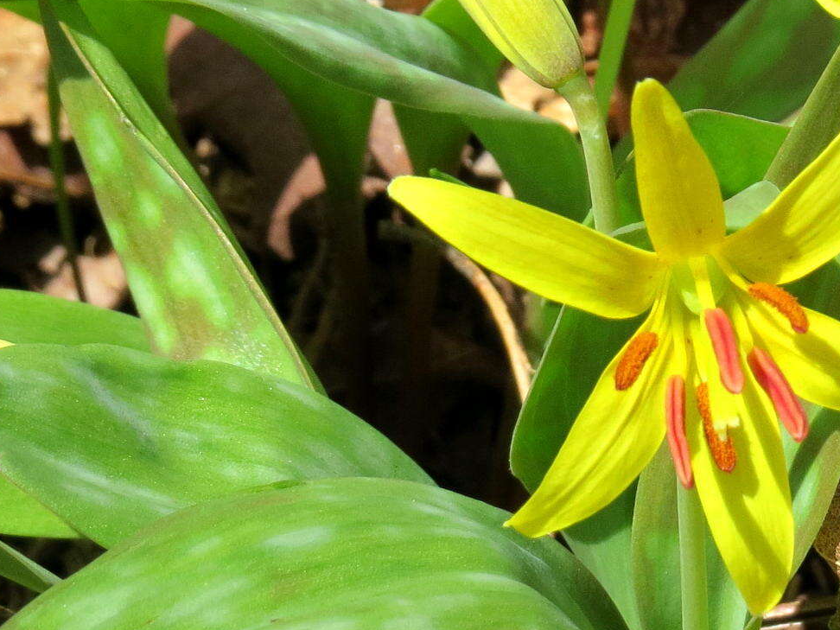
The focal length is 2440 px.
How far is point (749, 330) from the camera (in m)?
0.261
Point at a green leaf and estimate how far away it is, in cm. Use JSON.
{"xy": [312, 618], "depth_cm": 24.4}
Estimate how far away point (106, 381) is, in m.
0.276
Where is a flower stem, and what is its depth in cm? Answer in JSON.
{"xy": [695, 625], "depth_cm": 28.0}
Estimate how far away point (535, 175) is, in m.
0.354
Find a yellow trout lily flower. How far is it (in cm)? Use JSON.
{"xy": [715, 322], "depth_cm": 25.6}
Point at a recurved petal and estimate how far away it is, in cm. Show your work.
Position in the image: (536, 248)
Endpoints: (390, 188), (652, 298)
Apparent size = √((652 - 390)² + (298 - 188)²) = 284 px
Real size ≈ 2.9 cm
Depth = focal length · real size / apparent size = 2440 · 2.9 / 284 = 24.9 cm
